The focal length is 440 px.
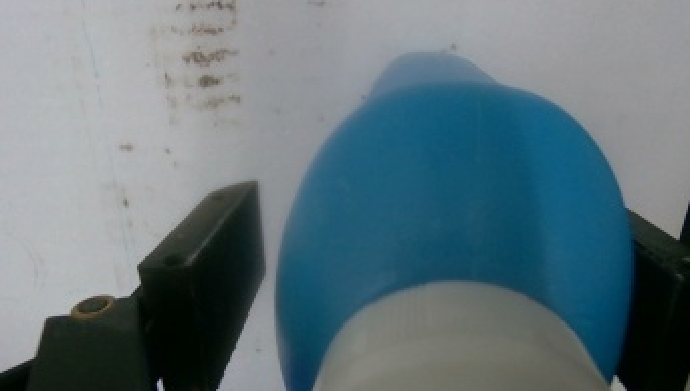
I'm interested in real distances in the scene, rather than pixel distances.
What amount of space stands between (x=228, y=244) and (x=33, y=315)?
0.268 m

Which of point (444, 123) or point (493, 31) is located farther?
point (493, 31)

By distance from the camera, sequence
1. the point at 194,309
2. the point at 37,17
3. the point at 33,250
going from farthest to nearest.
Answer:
the point at 33,250 → the point at 37,17 → the point at 194,309

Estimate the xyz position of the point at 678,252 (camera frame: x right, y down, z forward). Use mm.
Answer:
(55, 10, 70)

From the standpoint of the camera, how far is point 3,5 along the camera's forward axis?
22.2 cm

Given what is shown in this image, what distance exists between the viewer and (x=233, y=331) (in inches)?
3.55

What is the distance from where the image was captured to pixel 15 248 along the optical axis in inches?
10.54

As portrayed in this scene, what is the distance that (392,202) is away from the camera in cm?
5.9

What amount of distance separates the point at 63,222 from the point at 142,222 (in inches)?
1.92

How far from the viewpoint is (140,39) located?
217mm

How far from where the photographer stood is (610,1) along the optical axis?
0.184m

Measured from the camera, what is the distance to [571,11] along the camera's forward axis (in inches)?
7.38

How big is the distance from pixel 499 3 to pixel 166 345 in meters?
0.188

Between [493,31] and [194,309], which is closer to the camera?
[194,309]

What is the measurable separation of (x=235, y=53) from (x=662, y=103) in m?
0.201

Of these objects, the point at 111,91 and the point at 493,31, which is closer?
the point at 493,31

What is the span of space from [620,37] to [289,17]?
149mm

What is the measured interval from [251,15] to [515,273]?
19.4 centimetres

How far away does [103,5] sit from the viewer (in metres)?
0.215

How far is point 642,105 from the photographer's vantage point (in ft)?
0.641

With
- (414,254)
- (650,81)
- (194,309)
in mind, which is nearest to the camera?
(414,254)

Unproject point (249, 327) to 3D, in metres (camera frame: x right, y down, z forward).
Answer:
(-0.057, 0.079, 0.262)

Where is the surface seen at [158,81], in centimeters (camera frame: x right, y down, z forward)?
(-9.3, -5.7, 22.3)
